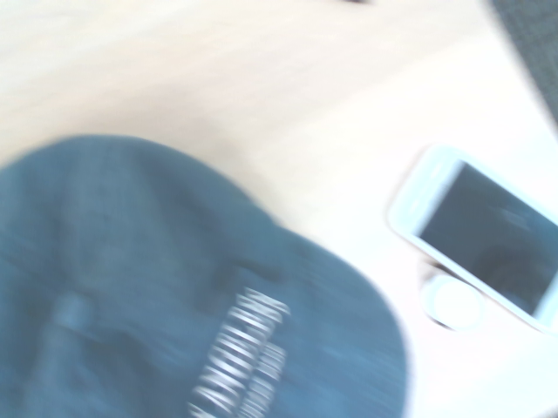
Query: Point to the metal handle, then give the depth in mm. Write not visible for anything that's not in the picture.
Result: not visible
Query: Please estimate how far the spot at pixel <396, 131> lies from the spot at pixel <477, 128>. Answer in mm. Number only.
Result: 54
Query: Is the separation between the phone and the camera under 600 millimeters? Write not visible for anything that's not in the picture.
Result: Yes.
